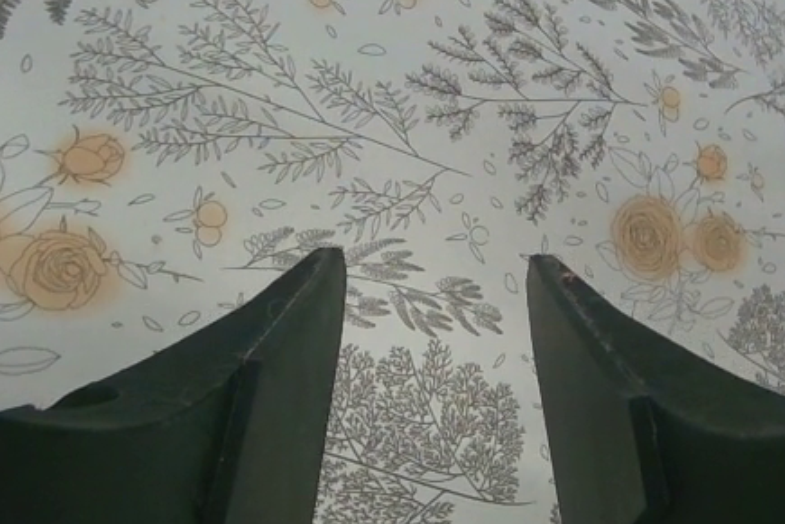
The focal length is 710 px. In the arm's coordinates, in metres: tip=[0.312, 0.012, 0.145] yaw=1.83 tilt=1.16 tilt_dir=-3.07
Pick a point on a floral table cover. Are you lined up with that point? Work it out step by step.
Floral table cover: at (448, 13)
Where the gripper would land if lowered straight down: (304, 307)
Offset right in the picture ≈ 0.054 m
Offset up in the picture ≈ 0.127 m
Picture right, in the arm's axes = (cos(yaw), sin(yaw)) = (cos(1.83), sin(1.83)) = (-0.256, 0.967)
Picture up, in the arm's axes = (-sin(yaw), cos(yaw)) = (-0.967, -0.256)
Move = offset right × picture right + offset up × picture up = 0.054 × (-0.256, 0.967) + 0.127 × (-0.967, -0.256) = (-0.137, 0.020) m
Target = tip + move = (0.312, 0.012) + (-0.137, 0.020) = (0.175, 0.032) m
Distance to move = √((-0.137)² + 0.020²) = 0.138 m
Lined up (within 0.02 m)? 0.138 ≥ 0.02, so no
